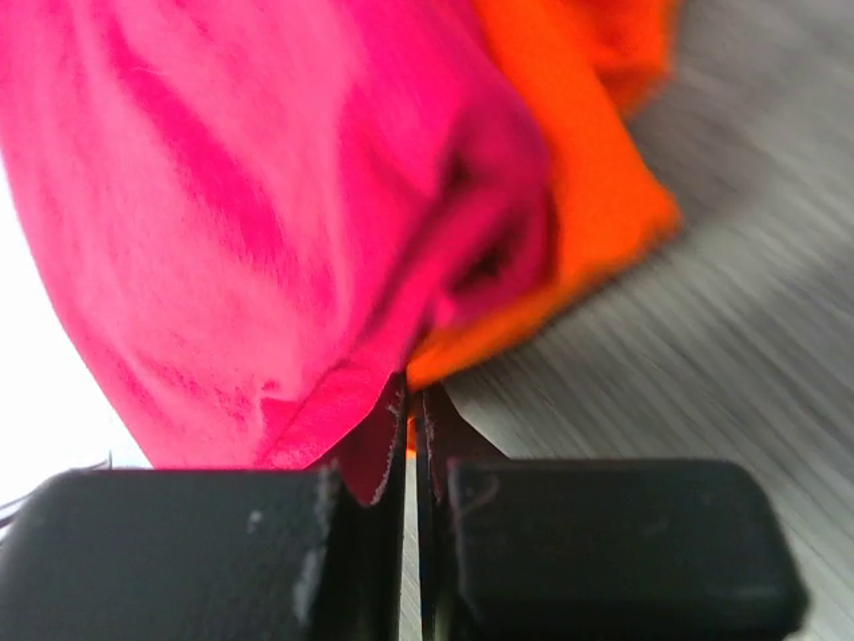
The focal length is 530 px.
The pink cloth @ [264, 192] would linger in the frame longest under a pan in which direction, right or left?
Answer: left
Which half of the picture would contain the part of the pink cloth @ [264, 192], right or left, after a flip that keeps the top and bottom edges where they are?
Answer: right
